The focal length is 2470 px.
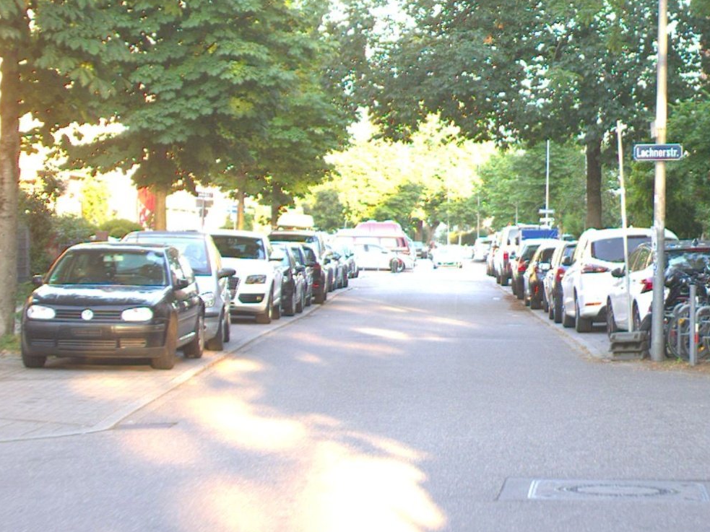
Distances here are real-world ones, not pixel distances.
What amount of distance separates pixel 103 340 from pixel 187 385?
11.2ft

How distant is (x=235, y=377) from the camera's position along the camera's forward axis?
2622 centimetres

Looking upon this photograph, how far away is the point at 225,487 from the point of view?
14.0 metres

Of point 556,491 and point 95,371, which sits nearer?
point 556,491

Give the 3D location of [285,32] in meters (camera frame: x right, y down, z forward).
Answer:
(-1.38, -4.63, 49.63)

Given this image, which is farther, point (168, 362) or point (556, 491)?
point (168, 362)

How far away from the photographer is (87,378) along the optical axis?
25760 millimetres

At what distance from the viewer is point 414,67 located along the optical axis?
57.7 metres

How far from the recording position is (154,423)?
65.8 ft

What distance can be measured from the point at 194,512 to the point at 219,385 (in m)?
12.3

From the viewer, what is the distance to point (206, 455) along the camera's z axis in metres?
16.2

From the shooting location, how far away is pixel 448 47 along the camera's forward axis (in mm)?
55622

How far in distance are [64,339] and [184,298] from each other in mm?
1445

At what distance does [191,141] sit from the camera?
159 ft

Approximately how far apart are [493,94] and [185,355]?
32593 millimetres

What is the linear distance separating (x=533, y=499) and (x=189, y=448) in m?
4.25

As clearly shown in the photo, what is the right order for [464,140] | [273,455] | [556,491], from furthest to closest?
[464,140]
[273,455]
[556,491]

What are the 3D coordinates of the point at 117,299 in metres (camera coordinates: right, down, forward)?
(-2.68, 0.38, 28.12)

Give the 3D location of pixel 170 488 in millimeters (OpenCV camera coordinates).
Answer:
(-1032, 1240, 13948)

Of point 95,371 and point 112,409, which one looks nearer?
point 112,409

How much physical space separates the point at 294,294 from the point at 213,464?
94.9 feet

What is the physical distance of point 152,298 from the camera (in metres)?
28.1

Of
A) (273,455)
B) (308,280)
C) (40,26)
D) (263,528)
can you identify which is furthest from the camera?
(308,280)
